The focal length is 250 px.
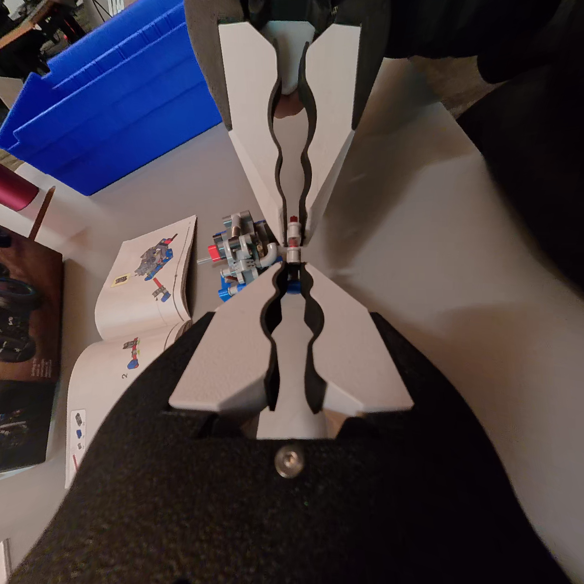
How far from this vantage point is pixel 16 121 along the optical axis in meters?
0.33

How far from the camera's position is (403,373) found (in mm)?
73

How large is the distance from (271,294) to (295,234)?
44 mm

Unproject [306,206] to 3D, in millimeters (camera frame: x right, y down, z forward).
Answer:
(8, -46, 132)

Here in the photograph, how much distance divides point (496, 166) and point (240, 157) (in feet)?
0.64

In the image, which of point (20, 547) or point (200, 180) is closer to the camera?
point (20, 547)

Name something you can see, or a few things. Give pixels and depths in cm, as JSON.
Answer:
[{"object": "small assembly", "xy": [293, 243], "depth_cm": 13.6}]

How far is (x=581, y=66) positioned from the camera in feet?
0.44

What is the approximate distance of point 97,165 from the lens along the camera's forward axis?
352mm

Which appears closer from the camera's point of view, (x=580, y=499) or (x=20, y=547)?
(x=580, y=499)

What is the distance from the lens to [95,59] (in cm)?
38.8

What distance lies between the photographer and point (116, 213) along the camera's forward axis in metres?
0.34

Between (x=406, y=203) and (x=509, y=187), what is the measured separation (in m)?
0.07

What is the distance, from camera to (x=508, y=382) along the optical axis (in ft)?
0.46

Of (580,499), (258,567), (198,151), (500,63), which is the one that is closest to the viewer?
(258,567)

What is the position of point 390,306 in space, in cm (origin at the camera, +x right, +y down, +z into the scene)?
(7.2, 1.0, 17.9)

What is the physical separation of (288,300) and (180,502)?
166mm

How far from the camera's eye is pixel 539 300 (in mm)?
152
